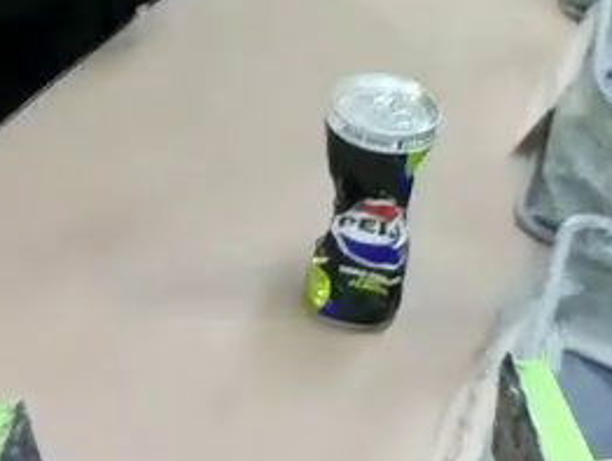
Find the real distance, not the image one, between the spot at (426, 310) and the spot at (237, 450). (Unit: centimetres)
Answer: 14.8 centimetres
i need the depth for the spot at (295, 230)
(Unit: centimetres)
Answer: 51.3 centimetres
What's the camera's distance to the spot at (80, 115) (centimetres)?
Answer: 56.2 centimetres
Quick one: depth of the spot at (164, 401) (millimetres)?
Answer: 404 millimetres
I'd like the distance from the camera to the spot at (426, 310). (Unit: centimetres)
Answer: 48.2 centimetres
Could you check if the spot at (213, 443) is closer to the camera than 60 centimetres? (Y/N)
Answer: Y
